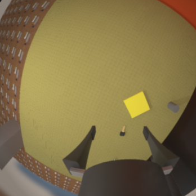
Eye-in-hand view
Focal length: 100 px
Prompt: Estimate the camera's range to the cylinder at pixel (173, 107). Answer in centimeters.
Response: Depth: 24.5 centimeters.

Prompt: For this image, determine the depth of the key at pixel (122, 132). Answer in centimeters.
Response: Roughly 33.2 centimeters from the viewpoint.

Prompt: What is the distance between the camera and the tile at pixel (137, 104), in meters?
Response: The camera is 0.296 meters from the tile at pixel (137, 104).

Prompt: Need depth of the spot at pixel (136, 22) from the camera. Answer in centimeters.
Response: 23.3 centimeters.

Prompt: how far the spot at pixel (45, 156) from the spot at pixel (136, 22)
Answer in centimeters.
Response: Estimated: 79.5 centimeters.

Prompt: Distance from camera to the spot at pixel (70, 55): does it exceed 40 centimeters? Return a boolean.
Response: False

